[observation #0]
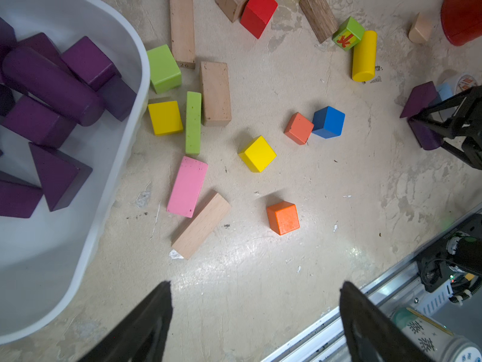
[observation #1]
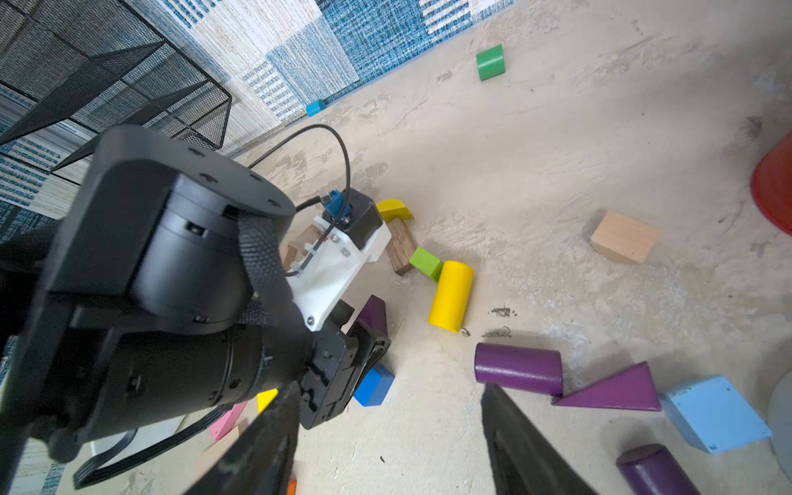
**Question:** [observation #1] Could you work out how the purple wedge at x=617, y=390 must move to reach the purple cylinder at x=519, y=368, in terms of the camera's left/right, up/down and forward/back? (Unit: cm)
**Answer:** 4.8 centimeters to the left, 0.0 centimeters up, 3.1 centimeters forward

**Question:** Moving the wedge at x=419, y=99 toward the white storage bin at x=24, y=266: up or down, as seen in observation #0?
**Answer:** down

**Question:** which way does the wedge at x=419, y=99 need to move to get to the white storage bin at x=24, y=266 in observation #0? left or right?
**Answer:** left

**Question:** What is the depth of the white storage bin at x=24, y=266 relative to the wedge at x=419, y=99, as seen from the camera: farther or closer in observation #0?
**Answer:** closer

